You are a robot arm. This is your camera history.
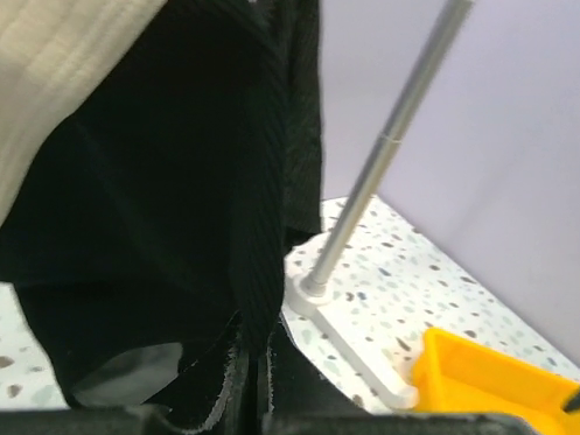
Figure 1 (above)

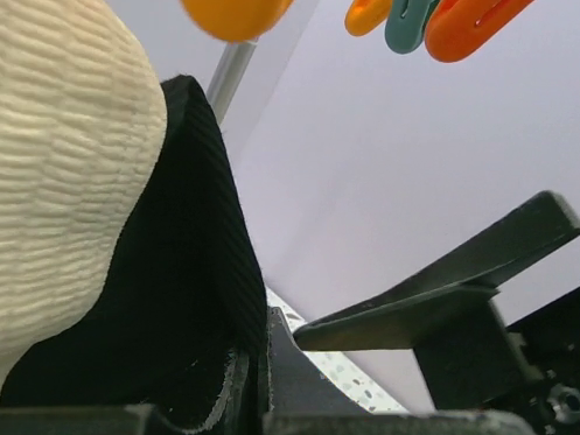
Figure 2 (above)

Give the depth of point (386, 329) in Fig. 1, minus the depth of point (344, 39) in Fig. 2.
-5.1 inches.
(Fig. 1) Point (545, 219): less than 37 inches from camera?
Yes.
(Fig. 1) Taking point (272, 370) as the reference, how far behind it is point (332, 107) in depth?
Around 24.0 inches.
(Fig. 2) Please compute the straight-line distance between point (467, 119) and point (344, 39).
Around 9.3 inches.
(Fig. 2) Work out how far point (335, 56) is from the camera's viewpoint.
Around 29.9 inches.
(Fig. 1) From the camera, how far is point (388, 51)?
Around 27.6 inches.
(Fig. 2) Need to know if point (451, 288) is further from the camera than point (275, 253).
No.
